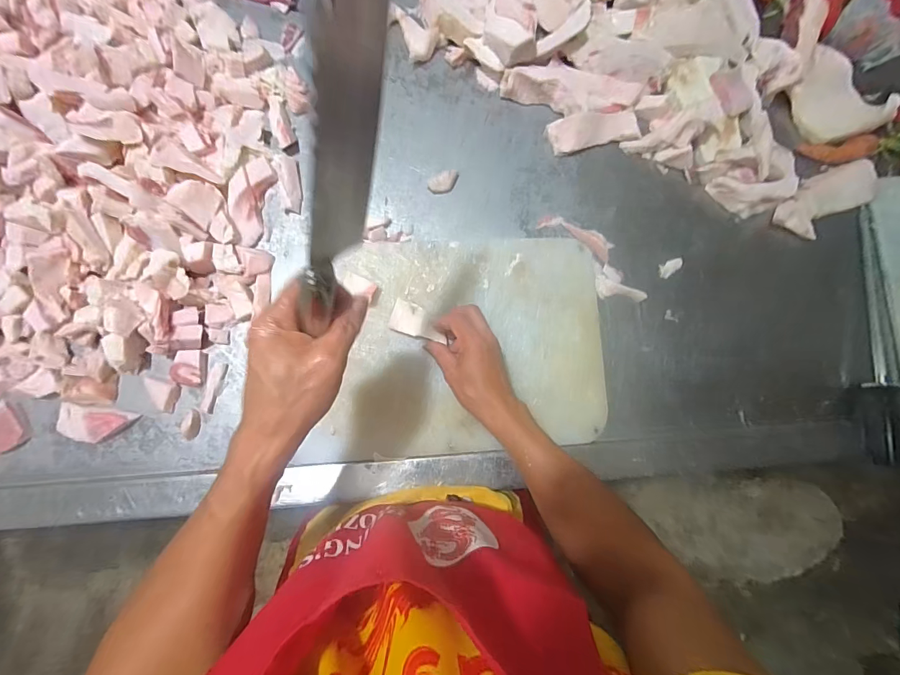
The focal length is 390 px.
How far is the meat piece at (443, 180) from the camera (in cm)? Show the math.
Edge pixels: (427, 185), (458, 178)
Actual size ≈ 4.8 cm
Apparent size = √((458 - 427)² + (185 - 178)²) = 32 px
Distance = focal length · actual size / apparent size = 390 · 4.8 / 32 = 58.5 cm
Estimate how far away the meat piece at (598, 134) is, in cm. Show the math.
Edge pixels: (547, 139), (637, 119)
Actual size ≈ 14.0 cm
Apparent size = √((637 - 547)² + (139 - 119)²) = 92 px
Distance = focal length · actual size / apparent size = 390 · 14.0 / 92 = 59.3 cm
